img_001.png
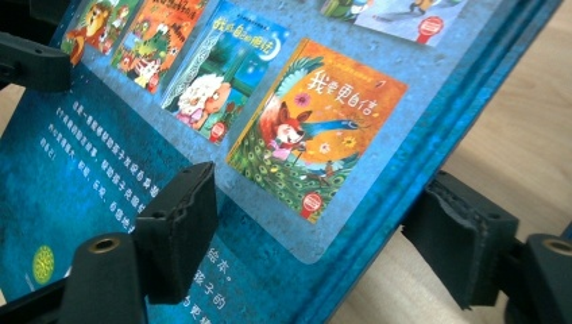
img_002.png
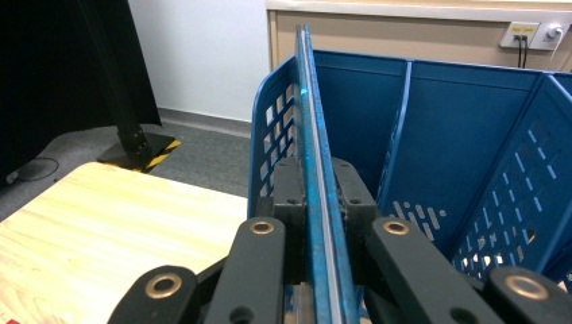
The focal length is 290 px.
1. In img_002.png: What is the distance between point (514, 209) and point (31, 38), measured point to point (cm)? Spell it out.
one hundred sixty-eight centimetres
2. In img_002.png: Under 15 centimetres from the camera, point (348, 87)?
nope
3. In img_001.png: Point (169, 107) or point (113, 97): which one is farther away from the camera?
point (113, 97)
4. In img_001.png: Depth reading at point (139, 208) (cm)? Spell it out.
eleven centimetres
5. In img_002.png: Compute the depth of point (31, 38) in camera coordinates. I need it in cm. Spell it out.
one hundred twenty-two centimetres
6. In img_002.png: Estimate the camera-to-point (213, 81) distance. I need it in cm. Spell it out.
one hundred sixty centimetres
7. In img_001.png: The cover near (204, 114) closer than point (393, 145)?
nope
